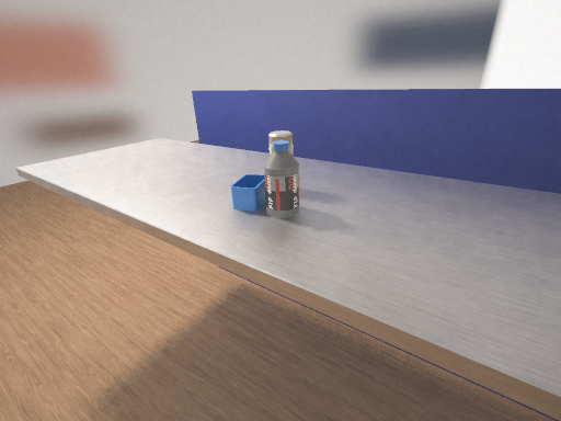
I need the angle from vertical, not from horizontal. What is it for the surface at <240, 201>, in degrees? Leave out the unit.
0
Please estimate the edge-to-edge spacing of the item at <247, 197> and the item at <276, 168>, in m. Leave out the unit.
0.015
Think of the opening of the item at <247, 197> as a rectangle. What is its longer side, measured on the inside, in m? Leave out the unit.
0.079
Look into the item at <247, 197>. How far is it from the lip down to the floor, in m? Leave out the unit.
0.044
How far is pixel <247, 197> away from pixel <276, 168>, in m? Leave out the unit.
0.098
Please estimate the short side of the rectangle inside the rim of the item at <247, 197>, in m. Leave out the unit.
0.049
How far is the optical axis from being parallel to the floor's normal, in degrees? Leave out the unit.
65
